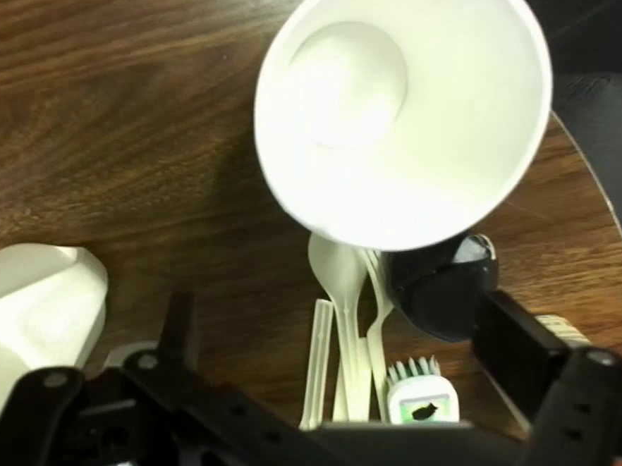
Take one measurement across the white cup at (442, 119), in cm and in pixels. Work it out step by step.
True span ≈ 9.3 cm
Opposite edges: (254, 119), (548, 119)
Apparent span = 548 − 254 = 294 px
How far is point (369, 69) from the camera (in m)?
0.255
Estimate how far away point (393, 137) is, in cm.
25.3
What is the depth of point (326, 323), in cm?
31.1
